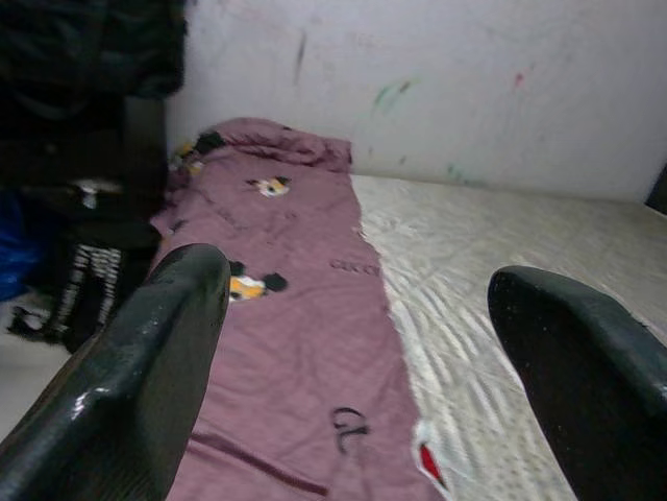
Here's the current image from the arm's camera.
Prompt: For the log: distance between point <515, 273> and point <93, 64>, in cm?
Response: As the crow flies, point <515, 273> to point <93, 64> is 102.6 cm.

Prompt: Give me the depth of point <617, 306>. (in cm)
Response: The distance between the lens and point <617, 306> is 7.4 cm.

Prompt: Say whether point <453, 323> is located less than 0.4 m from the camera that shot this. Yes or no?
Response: No.

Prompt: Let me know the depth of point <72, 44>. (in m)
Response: The distance between the lens and point <72, 44> is 0.858 m.

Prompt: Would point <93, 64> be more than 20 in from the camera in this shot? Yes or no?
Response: Yes.

